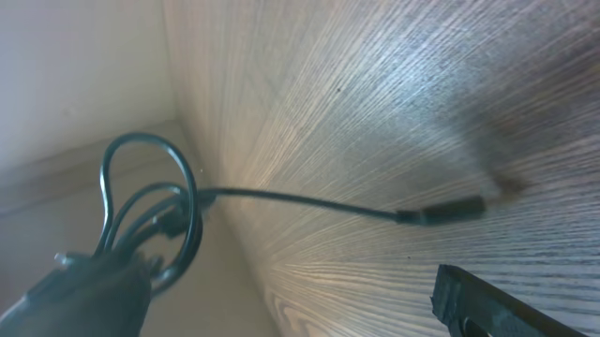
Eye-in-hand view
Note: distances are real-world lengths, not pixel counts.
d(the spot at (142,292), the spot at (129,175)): 0.865 metres.
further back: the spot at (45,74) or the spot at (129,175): The spot at (129,175).
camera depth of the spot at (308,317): 0.502 metres.
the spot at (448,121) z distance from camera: 0.144 metres.
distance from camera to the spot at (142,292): 0.090 metres.
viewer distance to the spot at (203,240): 0.835 metres.
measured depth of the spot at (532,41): 0.105 metres.
